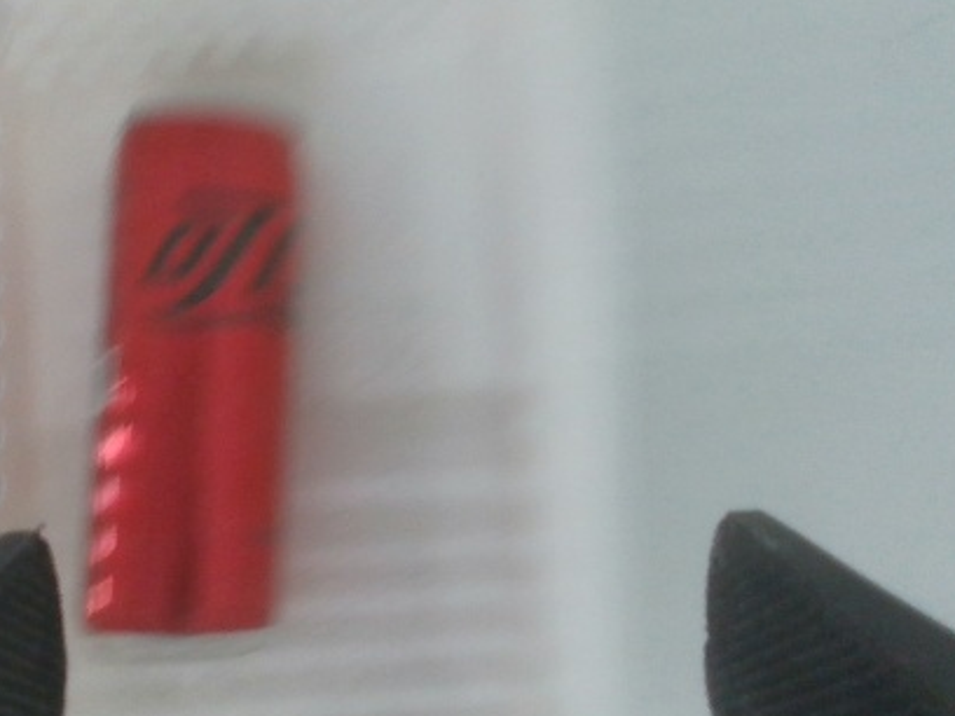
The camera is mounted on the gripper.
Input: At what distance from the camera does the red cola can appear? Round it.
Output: That's 28 cm.
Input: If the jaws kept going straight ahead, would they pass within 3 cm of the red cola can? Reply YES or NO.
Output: NO
